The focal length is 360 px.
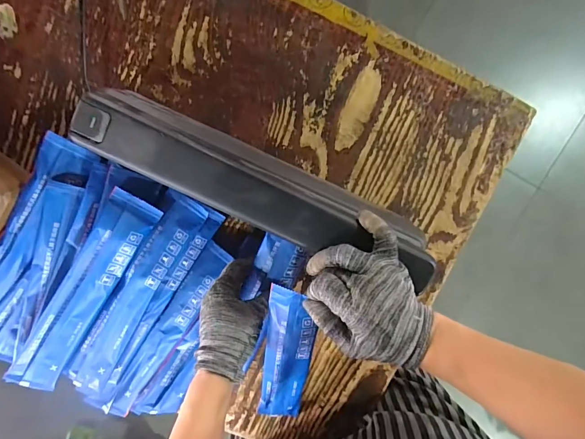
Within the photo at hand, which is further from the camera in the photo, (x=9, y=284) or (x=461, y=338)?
(x=9, y=284)

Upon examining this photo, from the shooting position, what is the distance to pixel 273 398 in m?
0.489

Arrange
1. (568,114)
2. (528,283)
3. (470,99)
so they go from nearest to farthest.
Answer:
(470,99) < (568,114) < (528,283)

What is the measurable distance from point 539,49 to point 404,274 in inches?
49.33

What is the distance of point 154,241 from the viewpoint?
1.392 feet

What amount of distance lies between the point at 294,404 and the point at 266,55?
18.43 inches

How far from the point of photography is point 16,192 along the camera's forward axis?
15.57 inches

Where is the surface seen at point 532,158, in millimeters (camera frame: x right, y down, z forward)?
(824, -211, 1280)

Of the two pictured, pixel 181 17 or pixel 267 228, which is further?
pixel 181 17

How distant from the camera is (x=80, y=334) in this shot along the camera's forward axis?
43.6cm

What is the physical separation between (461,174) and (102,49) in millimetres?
490

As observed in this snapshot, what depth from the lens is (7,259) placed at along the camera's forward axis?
1.371 ft

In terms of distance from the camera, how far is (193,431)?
319 millimetres

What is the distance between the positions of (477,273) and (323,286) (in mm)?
1261

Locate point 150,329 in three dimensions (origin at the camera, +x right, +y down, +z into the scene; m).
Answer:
(-0.188, 0.146, 0.469)

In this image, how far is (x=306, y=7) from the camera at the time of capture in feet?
1.468

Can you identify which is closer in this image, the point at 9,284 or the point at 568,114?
the point at 9,284

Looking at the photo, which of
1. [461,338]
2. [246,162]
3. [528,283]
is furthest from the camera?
[528,283]

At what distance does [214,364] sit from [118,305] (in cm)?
16.0

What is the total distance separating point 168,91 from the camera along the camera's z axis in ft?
1.470

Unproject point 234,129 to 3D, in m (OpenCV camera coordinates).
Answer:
(-0.076, -0.117, 0.466)

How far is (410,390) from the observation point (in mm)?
532

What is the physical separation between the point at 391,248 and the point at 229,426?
15.24 inches
